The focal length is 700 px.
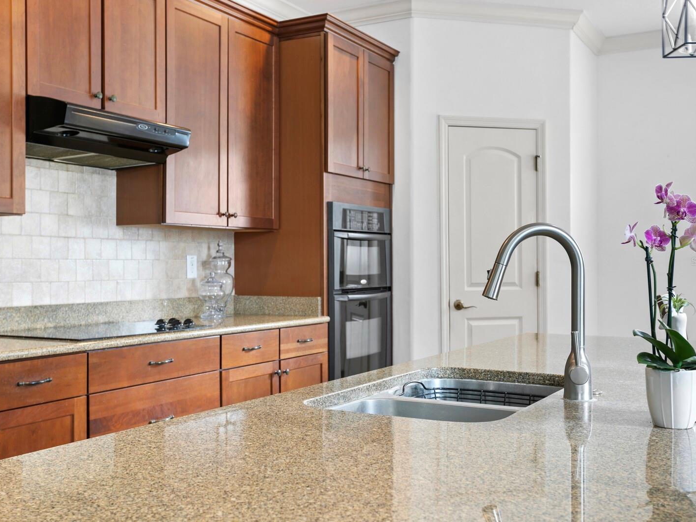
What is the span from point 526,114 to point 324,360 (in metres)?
2.14

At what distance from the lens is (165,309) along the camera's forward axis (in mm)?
3649

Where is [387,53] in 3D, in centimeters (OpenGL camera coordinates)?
(25, 131, -439)

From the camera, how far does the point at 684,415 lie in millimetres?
1213

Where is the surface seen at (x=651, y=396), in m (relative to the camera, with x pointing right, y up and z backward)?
(0.54, -0.24, -1.24)

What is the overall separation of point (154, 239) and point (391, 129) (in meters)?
1.71

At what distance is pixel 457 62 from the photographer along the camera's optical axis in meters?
4.49

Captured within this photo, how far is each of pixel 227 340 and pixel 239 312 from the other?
100 centimetres

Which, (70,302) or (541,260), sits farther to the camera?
(541,260)

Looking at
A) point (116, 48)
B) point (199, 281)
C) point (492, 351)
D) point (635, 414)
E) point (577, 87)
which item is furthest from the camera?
point (577, 87)

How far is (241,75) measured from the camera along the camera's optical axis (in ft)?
12.1

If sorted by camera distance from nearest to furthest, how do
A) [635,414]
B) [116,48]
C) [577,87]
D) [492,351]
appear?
[635,414] → [492,351] → [116,48] → [577,87]

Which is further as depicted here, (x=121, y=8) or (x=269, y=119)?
(x=269, y=119)

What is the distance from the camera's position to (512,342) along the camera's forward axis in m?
2.54

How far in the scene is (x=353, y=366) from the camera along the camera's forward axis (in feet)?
13.1

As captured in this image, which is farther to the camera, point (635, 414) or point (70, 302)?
point (70, 302)

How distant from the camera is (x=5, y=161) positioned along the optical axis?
2.49 metres

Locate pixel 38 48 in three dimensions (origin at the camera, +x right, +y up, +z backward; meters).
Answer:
(-1.16, 0.80, -2.61)

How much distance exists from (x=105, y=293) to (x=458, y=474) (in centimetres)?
273

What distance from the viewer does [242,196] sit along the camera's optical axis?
3.71 meters

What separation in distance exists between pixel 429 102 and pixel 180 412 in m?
2.59

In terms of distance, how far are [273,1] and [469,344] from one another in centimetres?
246

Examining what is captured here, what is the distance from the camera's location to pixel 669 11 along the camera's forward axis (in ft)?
6.78
